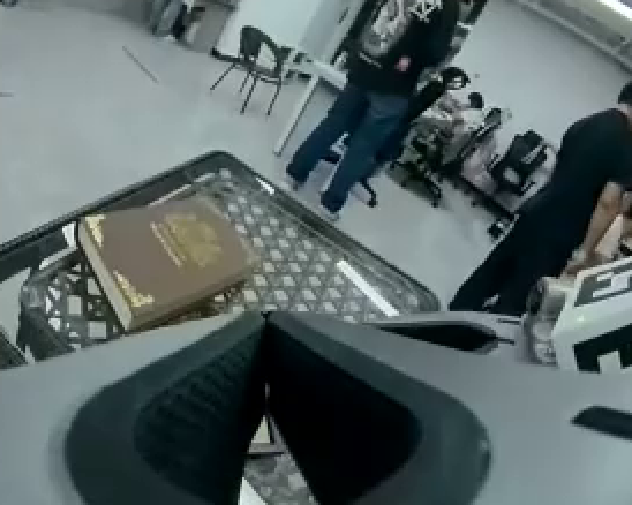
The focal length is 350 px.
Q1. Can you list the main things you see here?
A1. I see a brown book, a dark lattice-patterned basket, gripper jaws, people, chairs, a white-topped table and a white object with black markings.

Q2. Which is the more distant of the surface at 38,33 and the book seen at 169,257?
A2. the surface at 38,33

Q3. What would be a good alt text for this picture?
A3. A tilted gripper's-eye view of an old-fashioned book in a basket, with people standing in a bright room beyond.

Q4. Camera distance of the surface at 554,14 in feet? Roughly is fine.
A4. 11 ft

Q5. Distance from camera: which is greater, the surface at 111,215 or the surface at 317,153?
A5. the surface at 317,153

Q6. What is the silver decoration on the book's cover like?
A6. The decoration on the cover is actually gold, with ornate corners and a design in the middle.

